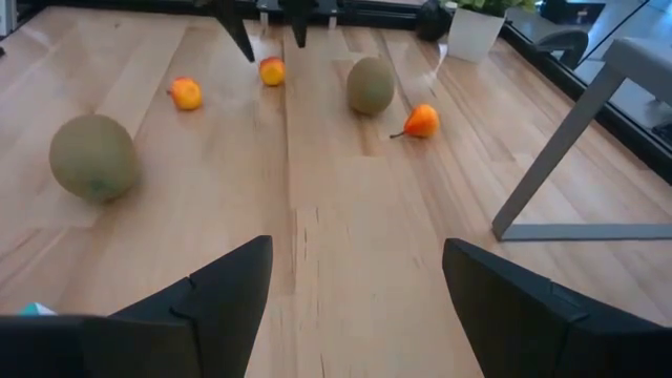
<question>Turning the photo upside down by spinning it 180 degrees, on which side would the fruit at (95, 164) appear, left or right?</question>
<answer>right</answer>
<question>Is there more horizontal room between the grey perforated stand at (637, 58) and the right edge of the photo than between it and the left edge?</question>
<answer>no</answer>
